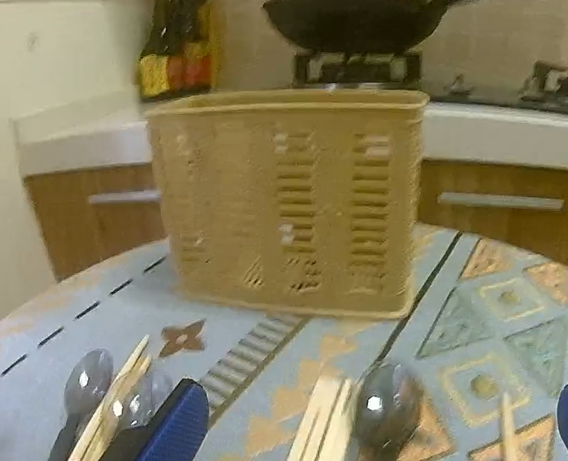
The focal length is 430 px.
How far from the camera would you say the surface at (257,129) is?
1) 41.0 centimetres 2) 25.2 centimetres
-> 2)
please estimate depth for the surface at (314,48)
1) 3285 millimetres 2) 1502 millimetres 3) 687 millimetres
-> 3)
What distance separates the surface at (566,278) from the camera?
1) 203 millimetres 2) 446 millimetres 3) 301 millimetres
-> 3)
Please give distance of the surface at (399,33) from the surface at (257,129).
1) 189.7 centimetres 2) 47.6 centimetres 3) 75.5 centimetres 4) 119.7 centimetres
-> 2)
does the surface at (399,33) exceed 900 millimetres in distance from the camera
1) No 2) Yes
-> 1)
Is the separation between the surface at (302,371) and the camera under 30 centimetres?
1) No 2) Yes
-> 2)
